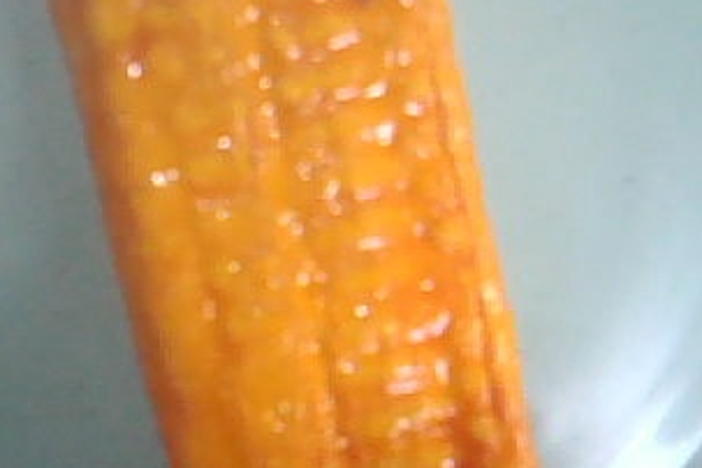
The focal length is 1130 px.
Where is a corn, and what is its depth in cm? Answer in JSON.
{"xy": [249, 1], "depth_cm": 9.3}
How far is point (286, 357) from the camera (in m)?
0.094
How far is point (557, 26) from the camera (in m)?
0.143
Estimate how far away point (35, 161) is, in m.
0.134
